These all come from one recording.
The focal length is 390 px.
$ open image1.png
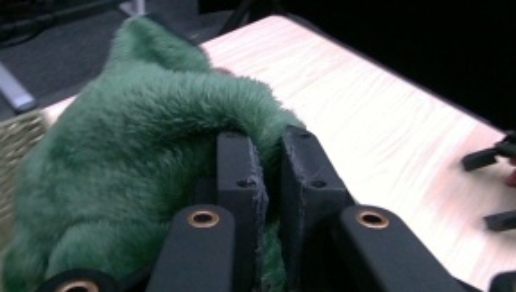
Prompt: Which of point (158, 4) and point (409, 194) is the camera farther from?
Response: Point (158, 4)

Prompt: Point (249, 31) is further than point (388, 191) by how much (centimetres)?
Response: 21.9 cm

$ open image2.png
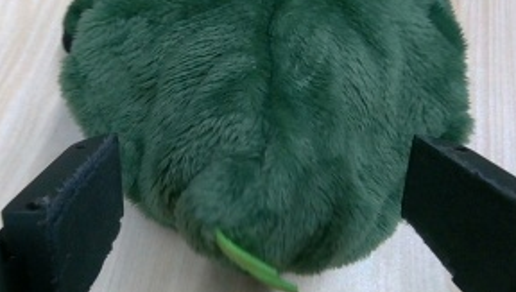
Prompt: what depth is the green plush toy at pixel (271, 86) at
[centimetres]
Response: 10.7 cm

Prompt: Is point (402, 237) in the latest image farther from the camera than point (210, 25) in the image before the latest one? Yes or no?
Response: No

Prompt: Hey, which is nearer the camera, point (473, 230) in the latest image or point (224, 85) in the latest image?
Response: Point (473, 230) in the latest image

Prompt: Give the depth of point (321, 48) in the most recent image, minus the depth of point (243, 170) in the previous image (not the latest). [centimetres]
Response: 2.9 cm

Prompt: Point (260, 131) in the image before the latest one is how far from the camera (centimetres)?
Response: 10.4 cm

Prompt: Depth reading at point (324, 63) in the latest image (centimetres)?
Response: 11.4 cm

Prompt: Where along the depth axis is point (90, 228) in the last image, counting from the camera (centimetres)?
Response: 7.8 cm

